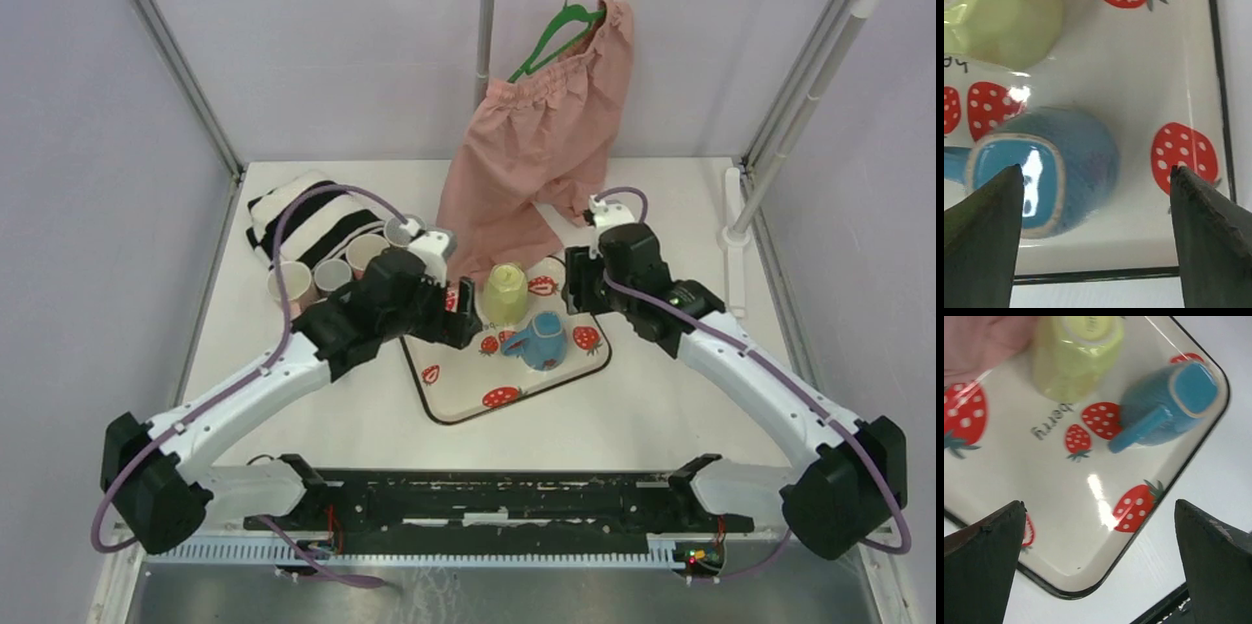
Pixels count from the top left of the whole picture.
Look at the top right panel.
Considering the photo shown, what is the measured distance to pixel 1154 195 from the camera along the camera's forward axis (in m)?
0.314

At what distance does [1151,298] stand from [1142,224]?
51 millimetres

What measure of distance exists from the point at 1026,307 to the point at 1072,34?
0.197m

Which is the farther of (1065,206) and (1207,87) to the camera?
(1207,87)

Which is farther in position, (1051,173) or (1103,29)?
(1103,29)

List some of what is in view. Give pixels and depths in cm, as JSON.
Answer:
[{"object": "blue mug", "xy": [1078, 159], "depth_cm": 23.6}]

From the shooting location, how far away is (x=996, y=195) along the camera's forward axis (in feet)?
0.376

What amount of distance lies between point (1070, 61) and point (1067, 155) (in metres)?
0.112

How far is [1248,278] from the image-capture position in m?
0.073

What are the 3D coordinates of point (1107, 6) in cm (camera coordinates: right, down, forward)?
(0.7, -10.2, 30.9)

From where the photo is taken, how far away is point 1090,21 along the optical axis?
31.1 centimetres

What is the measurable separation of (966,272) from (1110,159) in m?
0.210

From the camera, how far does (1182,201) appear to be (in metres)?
0.128

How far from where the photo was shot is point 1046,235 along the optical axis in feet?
0.747

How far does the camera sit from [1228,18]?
297 mm

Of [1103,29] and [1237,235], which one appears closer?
[1237,235]

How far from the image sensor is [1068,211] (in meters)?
0.227

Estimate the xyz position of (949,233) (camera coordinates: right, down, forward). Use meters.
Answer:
(-0.029, 0.016, 0.090)
